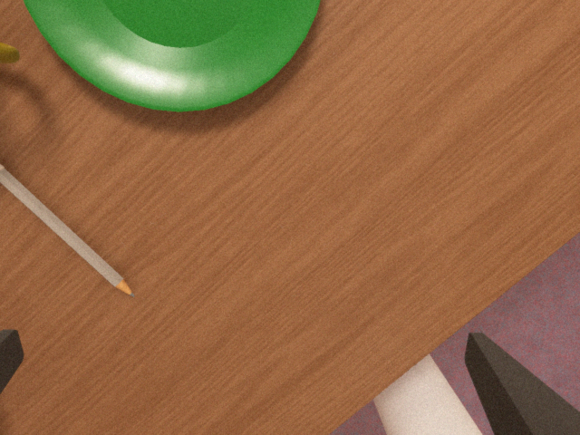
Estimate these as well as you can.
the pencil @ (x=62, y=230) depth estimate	14.5 inches
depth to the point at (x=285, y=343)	16.4 inches
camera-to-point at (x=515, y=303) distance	48.9 inches
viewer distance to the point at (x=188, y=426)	16.9 inches
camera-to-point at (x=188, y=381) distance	16.5 inches
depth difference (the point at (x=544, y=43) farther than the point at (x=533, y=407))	11.6 inches
